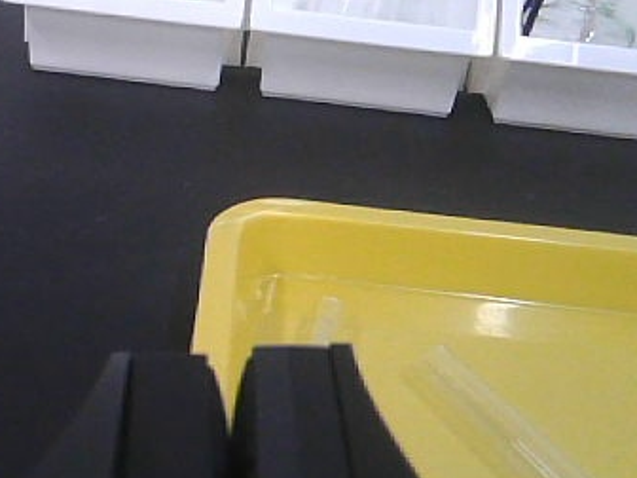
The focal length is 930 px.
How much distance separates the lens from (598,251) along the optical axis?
1.460 feet

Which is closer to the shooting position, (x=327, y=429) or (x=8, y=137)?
(x=327, y=429)

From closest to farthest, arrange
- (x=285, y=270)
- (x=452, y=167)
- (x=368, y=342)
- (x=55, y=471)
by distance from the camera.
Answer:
(x=55, y=471), (x=368, y=342), (x=285, y=270), (x=452, y=167)

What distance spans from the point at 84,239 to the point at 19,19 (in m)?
0.316

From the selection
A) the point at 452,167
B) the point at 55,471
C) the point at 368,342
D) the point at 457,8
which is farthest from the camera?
the point at 457,8

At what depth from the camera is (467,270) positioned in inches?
17.48

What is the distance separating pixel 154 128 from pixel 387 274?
0.640 ft

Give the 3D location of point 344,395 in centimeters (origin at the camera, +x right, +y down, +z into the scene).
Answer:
(0.3, 1.7, 10.6)

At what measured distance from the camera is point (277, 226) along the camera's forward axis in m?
0.429

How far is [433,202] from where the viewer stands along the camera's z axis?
0.531 meters

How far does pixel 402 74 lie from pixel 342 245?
0.697 ft

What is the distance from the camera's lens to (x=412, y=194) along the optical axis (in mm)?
536

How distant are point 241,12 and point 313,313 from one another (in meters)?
0.238

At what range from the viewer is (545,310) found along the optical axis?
0.449 metres

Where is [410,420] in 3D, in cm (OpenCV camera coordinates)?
(3.5, 6.9, 37.1)

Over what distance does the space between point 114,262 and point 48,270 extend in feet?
0.102

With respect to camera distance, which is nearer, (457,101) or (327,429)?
(327,429)

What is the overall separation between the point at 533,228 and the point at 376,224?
0.243ft

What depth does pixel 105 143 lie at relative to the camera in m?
0.536

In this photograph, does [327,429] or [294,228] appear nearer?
[327,429]

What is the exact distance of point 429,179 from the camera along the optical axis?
0.554m

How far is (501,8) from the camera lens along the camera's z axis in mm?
598

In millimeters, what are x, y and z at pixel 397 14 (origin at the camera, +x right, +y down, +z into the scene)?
(62, -179, 746)
